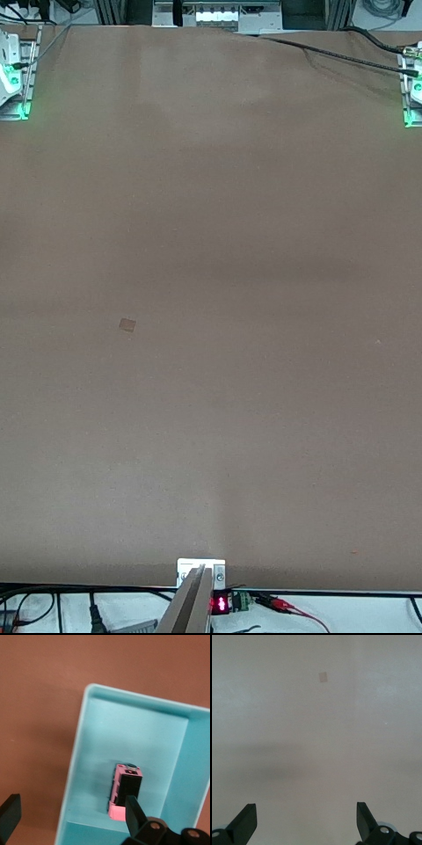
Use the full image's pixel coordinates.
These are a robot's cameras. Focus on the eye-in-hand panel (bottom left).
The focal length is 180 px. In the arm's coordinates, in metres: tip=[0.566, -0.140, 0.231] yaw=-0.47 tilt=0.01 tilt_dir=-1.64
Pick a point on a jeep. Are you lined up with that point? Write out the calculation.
Jeep: at (124, 791)
Spot straight below the gripper: (80, 748)
Offset right in the image ≈ 0.087 m
Offset up in the image ≈ -0.074 m
Image right, in the arm's axes = (cos(yaw), sin(yaw)) = (cos(-0.47), sin(-0.47)) = (0.892, -0.453)
Image up, in the arm's axes = (-sin(yaw), cos(yaw)) = (0.453, 0.892)
Move = offset right × image right + offset up × image up = 0.087 × (0.892, -0.453) + (-0.074) × (0.453, 0.892) = (0.044, -0.105) m
New position = tip + move = (0.566, -0.140) + (0.044, -0.105) = (0.610, -0.245) m
Length of the move = √(0.044² + (-0.105)²) = 0.114 m
Lined up (within 0.02 m)? 0.114 ≥ 0.02, so no
